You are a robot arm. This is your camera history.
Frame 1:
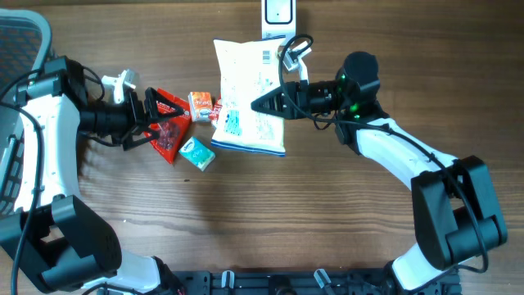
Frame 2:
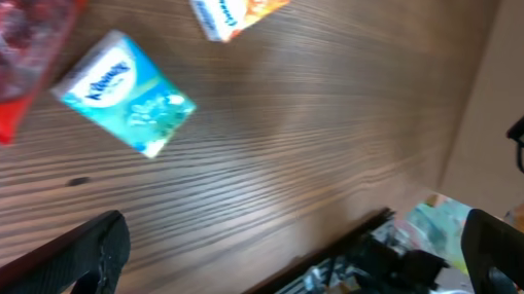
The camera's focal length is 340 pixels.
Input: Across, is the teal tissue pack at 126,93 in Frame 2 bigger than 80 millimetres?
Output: Nope.
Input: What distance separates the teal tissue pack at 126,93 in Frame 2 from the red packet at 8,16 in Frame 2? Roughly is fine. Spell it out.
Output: Seventy-one millimetres.
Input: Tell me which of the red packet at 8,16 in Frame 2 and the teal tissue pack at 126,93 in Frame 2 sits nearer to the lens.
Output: The red packet.
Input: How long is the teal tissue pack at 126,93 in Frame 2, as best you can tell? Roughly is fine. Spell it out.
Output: Seventy-three millimetres.
